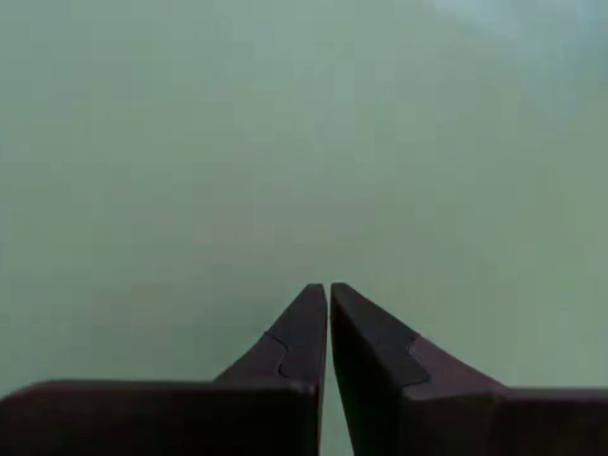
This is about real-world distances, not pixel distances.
The distance of pixel (203, 96) from pixel (272, 271) is about 60 millimeters.
From where the picture was taken, pixel (272, 271) is about 120 millimeters away.
Relative to the camera, pixel (240, 120) sits at a depth of 130 millimeters.
The depth at pixel (361, 427) is 75 millimeters.
From pixel (240, 120) to pixel (479, 48) it is 100 millimeters.
